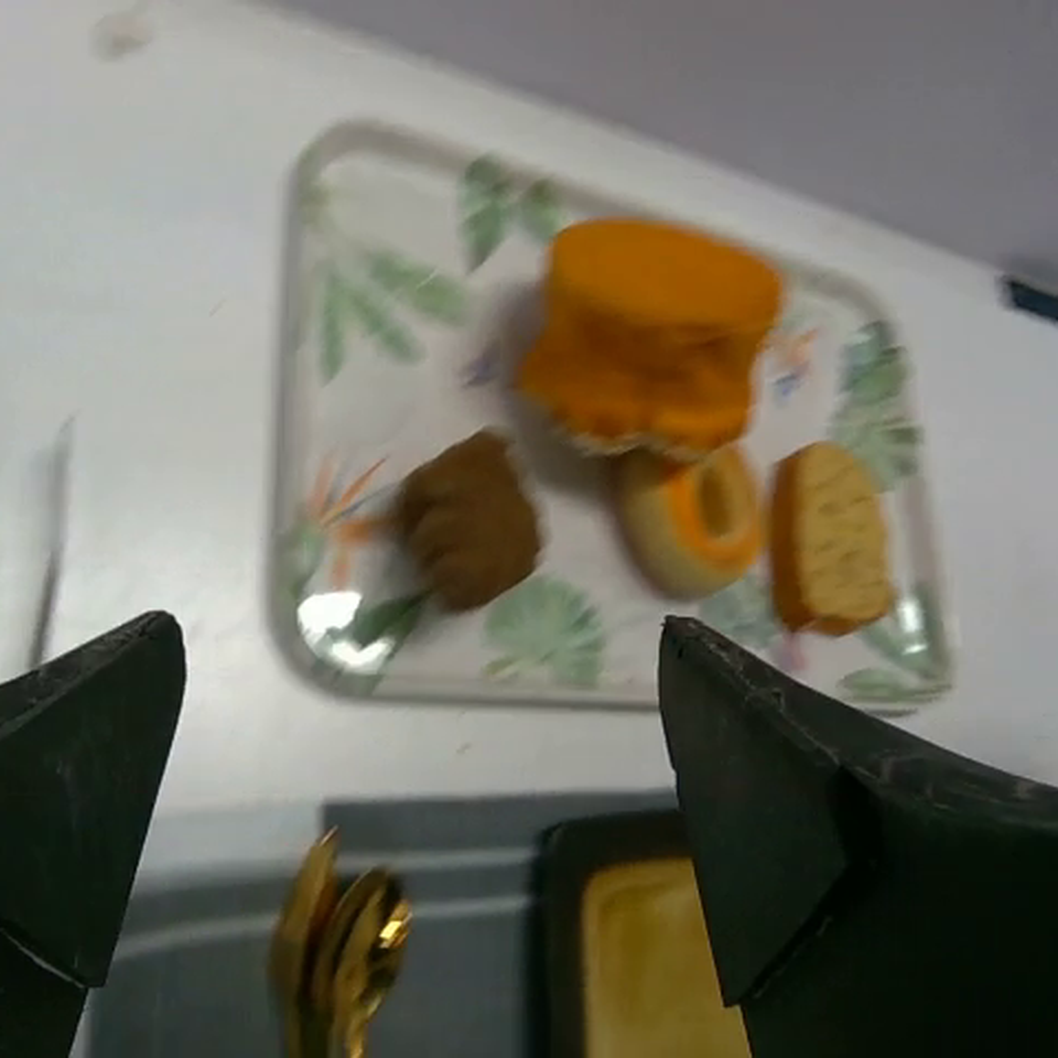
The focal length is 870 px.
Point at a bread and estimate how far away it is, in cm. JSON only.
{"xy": [829, 563], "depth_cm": 51.0}
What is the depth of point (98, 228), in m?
0.40
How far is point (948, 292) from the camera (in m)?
0.69
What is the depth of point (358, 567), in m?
0.41
